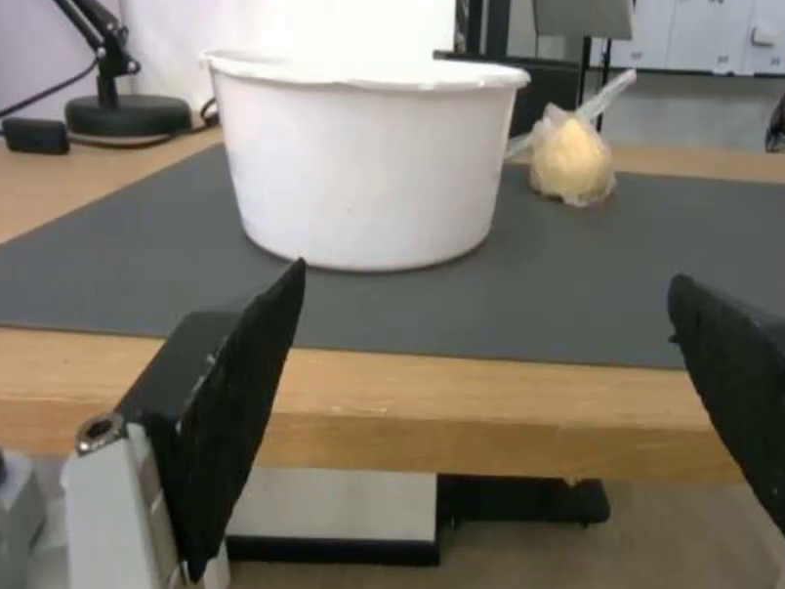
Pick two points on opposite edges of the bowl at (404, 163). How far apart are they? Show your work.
Physical size ≈ 18.7 cm
Opposite edges: (227, 160), (502, 166)
Size in pixels = √((502 - 227)² + (166 - 160)²) = 275 px
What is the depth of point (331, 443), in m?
0.21
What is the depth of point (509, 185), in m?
0.52
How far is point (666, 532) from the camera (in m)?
1.24
